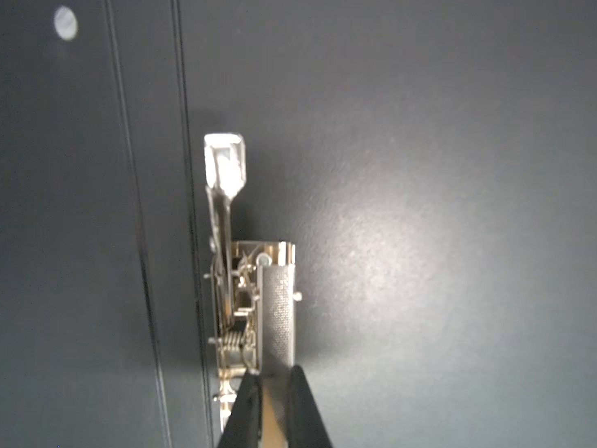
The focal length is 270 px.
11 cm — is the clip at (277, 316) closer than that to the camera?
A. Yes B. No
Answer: A. Yes
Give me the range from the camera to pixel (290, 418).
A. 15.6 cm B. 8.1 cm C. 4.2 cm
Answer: B. 8.1 cm
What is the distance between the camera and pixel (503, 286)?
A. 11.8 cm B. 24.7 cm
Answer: A. 11.8 cm
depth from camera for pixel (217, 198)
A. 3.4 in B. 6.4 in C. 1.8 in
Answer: A. 3.4 in
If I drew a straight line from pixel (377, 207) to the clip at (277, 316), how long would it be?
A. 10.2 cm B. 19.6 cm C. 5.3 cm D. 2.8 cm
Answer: C. 5.3 cm
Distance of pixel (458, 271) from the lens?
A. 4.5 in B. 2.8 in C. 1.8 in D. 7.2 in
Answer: A. 4.5 in
